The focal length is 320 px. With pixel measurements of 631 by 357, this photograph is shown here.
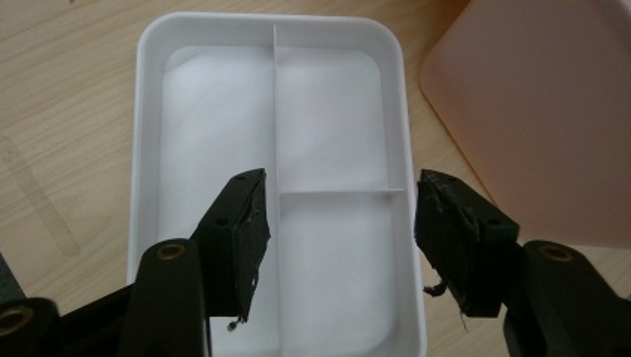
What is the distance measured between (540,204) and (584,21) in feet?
0.327

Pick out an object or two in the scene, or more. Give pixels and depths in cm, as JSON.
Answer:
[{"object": "empty tray", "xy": [149, 149], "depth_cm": 19.0}]

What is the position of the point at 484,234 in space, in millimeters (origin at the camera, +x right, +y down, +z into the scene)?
(38, 12, 71)

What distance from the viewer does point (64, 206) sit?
7.55 inches

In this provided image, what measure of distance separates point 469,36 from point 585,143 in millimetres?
75

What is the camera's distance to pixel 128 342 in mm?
48

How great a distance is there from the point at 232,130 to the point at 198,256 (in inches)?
6.05

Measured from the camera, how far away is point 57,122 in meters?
0.198

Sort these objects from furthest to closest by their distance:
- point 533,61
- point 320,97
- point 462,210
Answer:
1. point 320,97
2. point 533,61
3. point 462,210

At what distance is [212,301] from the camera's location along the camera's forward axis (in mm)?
75

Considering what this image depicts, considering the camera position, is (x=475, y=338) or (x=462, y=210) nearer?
(x=462, y=210)

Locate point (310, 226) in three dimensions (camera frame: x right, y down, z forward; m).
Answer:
(-0.003, 0.031, 0.207)

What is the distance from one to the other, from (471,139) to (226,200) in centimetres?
17.6

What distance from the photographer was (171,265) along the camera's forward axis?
0.213ft

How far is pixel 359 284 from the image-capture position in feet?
0.675

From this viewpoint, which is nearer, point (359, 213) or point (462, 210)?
point (462, 210)

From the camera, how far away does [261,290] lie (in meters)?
0.199

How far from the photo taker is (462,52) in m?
0.176
